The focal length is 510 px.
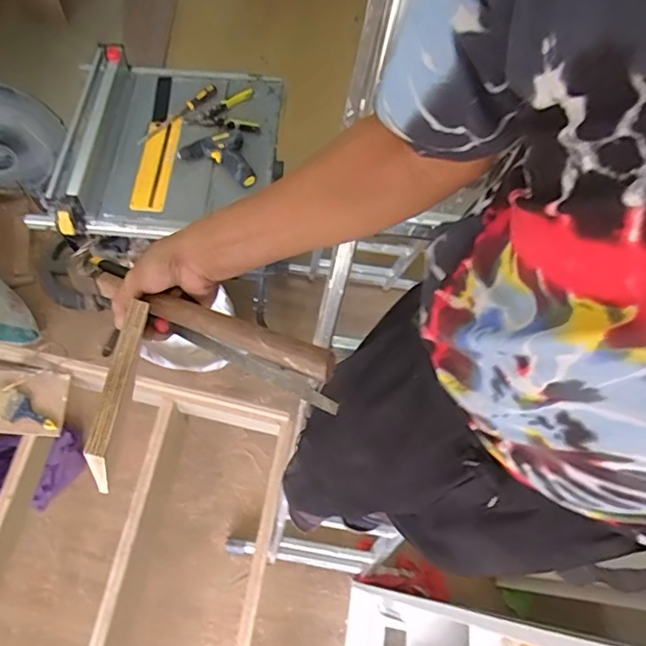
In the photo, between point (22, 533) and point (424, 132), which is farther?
point (22, 533)

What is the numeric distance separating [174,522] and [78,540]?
35.6 cm

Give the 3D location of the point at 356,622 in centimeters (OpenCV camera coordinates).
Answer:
(9.4, 94.0, 163.0)

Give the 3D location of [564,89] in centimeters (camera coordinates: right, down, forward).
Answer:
(9.1, -9.0, 21.8)

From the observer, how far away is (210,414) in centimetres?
162.4

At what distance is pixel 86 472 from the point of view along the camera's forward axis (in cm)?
173.3

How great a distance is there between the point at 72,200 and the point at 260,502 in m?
1.20

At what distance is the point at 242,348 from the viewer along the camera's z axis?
1.544ft

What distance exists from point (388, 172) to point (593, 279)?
7.86 inches

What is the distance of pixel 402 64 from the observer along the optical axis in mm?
342

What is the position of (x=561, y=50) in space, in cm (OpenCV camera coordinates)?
(8.9, -10.5, 21.8)

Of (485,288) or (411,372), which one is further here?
(411,372)

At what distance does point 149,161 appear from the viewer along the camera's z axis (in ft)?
4.51

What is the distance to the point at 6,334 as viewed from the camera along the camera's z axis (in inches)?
70.61

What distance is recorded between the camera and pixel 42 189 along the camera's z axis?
1485mm

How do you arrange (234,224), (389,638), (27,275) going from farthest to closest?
(27,275), (389,638), (234,224)

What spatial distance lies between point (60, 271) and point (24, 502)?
3.017ft

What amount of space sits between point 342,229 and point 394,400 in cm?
21.1

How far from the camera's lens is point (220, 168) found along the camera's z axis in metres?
1.41

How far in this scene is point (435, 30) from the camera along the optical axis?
0.30 meters

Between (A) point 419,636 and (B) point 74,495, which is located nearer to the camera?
(A) point 419,636

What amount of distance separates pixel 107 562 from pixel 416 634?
102.8cm

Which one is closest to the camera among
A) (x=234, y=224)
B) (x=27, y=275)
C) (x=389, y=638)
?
(x=234, y=224)
